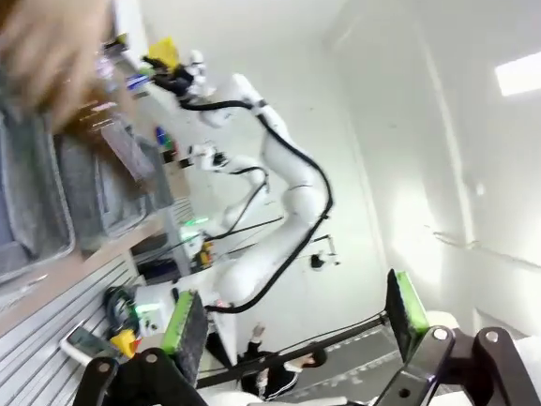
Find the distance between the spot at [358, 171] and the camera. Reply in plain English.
Its depth is about 12.3 feet.

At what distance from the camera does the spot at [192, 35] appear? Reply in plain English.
Its depth is about 10.1 feet.

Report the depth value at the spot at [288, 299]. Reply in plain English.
About 12.6 feet.

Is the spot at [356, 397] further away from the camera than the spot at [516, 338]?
Yes.

